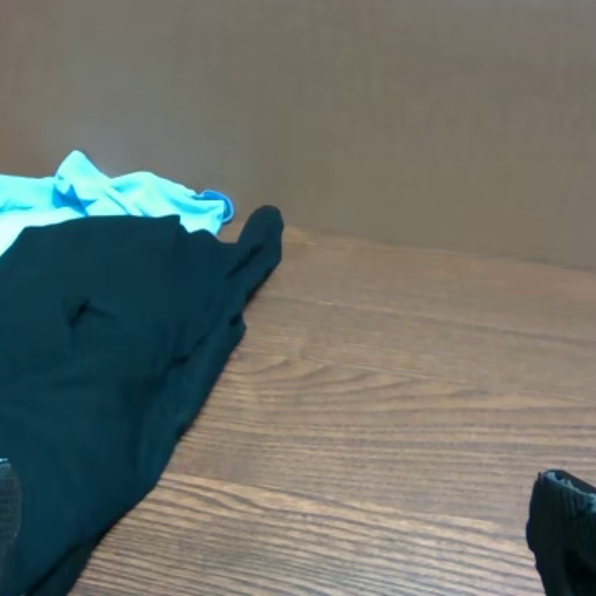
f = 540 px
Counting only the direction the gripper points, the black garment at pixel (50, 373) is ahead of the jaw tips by 0.192 m.
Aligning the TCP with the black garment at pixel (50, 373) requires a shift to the left.
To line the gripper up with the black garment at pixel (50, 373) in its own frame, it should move 0.133 m to the left and 0.105 m down.
